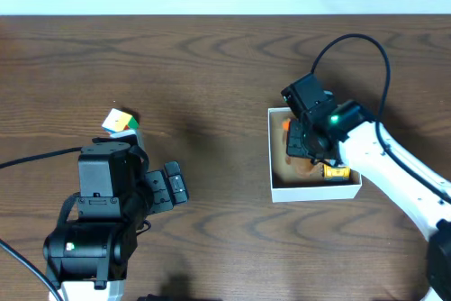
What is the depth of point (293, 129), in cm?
75.6
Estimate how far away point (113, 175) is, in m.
0.48
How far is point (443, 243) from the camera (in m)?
0.43
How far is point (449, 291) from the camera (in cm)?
47.9
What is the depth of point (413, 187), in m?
0.49
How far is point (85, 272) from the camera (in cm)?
42.7
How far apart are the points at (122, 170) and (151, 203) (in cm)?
11.4
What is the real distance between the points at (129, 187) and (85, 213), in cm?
5.6
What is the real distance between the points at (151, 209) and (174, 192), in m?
0.04
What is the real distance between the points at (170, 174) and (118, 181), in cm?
13.8
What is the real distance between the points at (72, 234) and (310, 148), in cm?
40.3
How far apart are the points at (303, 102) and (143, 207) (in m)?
0.28
